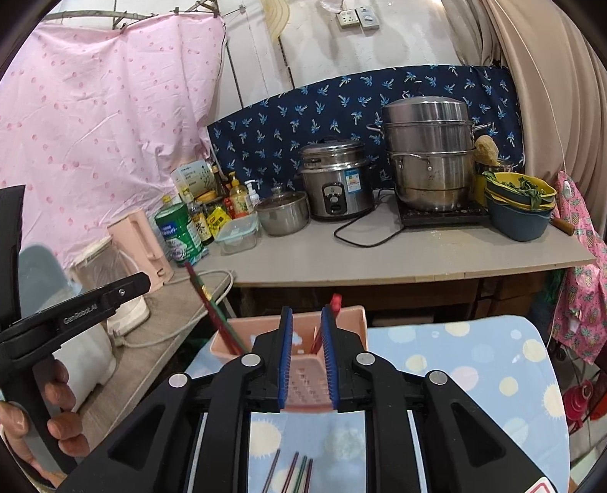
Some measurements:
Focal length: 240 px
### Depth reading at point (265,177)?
around 1138 millimetres

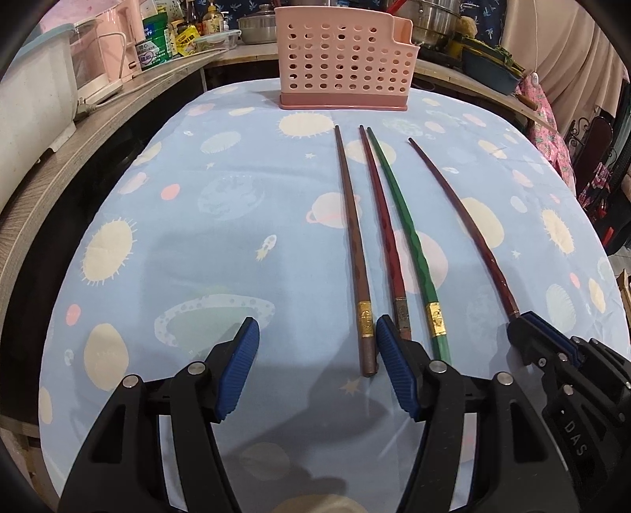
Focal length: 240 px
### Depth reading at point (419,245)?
around 151 millimetres

